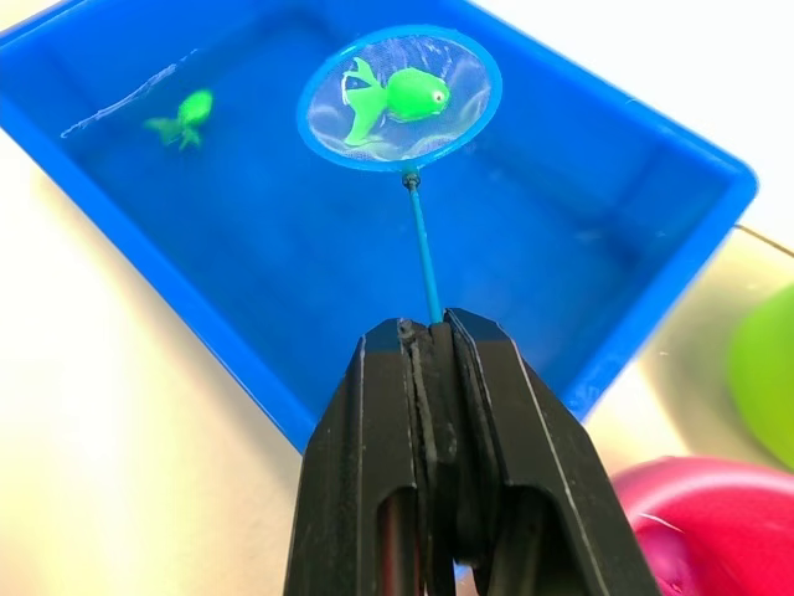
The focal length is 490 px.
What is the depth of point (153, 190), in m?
0.251
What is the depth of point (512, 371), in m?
0.068
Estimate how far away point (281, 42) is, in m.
0.294
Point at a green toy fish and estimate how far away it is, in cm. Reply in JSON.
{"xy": [410, 96], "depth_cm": 18.8}
